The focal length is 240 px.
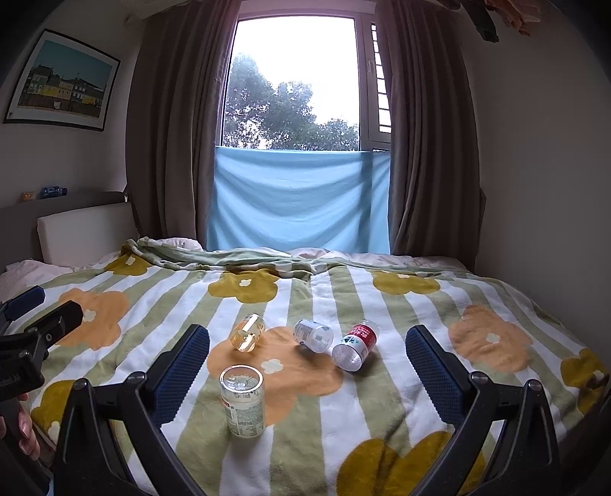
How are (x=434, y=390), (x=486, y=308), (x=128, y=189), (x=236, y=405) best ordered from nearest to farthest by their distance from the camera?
1. (x=434, y=390)
2. (x=236, y=405)
3. (x=486, y=308)
4. (x=128, y=189)

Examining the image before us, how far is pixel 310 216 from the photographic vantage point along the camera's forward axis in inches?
53.34

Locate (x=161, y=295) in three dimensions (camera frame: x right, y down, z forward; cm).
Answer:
(-47.0, 11.3, 65.7)

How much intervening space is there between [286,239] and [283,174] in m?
0.384

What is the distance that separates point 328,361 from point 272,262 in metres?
0.514

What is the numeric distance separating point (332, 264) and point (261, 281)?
29.0cm

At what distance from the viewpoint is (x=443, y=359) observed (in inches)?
3.02

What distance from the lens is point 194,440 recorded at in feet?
0.794

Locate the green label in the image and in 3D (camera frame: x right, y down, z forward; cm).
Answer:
(243, 405), at (-8.2, 18.8, 25.8)

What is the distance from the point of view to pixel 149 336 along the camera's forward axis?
47.9 centimetres

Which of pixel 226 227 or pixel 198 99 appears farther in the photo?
pixel 226 227

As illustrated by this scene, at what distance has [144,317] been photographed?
1.803ft

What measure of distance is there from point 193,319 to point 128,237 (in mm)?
901

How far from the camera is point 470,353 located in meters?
0.431

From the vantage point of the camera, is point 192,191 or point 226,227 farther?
point 226,227

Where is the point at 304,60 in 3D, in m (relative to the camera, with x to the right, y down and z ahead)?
(-0.011, -1.297, 1.106)

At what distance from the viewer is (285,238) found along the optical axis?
54.41 inches

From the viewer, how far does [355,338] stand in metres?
0.442
